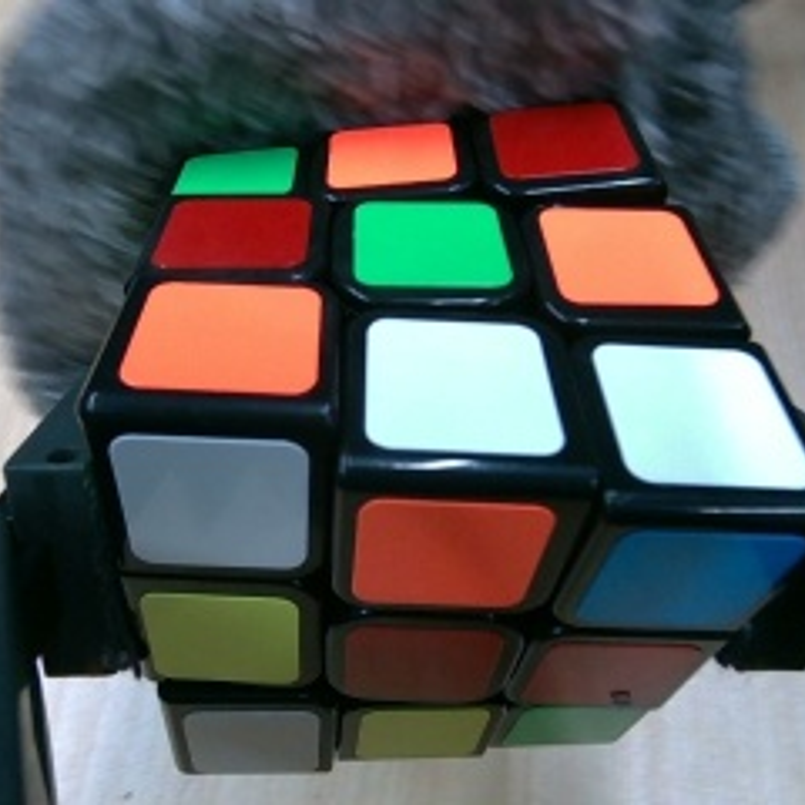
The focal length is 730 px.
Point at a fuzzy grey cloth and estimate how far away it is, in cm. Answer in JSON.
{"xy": [142, 82], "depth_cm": 9.8}
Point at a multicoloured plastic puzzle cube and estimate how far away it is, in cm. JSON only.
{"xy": [467, 494], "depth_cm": 6.1}
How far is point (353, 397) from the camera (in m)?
0.065
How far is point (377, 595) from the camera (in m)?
0.071
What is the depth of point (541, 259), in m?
0.078
